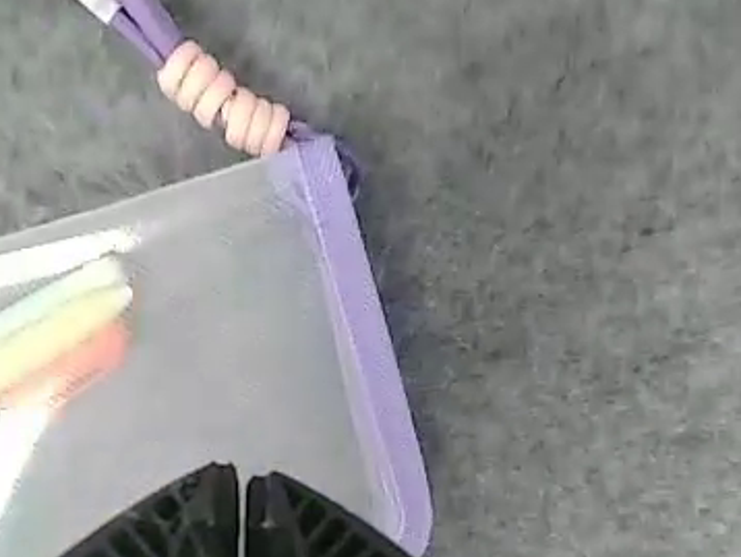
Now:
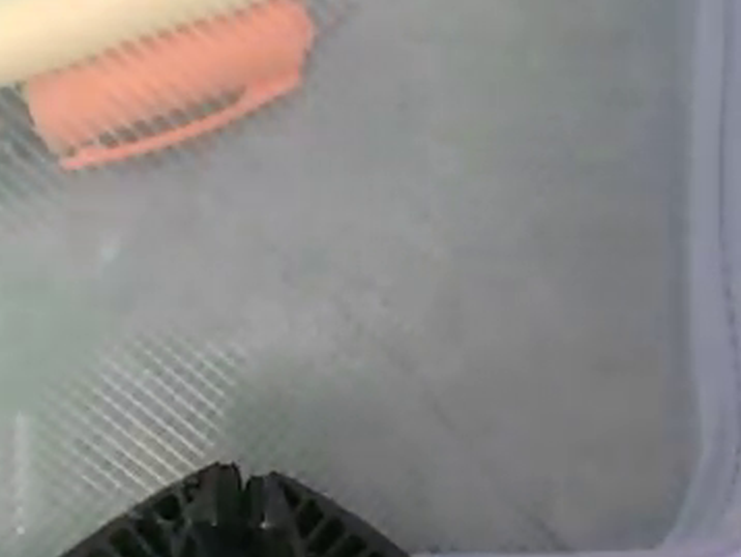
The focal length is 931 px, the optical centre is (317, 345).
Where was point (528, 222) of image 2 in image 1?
[274, 395]
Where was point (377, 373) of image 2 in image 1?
hidden
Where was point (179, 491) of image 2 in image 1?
on the gripper
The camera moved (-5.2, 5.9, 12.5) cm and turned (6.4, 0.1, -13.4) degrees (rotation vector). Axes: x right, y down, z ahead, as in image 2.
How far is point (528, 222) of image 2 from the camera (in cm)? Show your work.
Same point in image 1: (274, 395)
Lens distortion: small
Without the rotation = (274, 395) rotated by (-6.4, -0.1, 13.4) degrees = (249, 488)
Parallax in x = 249 − 528 = -279 px
Pixels from centre = 249 − 317 = -68 px
Depth = (focal length × move right − pixels from centre × move ahead) ÷ parallax = (931 × (-5.2) − (-68) × 12.5) ÷ (-279) = (-4841.2 − (-850)) ÷ (-279) = -3991.2 ÷ (-279) = 14.3 cm
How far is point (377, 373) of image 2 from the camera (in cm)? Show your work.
Same point in image 1: hidden, so can't triangulate
Depth ≈ 13.9 cm
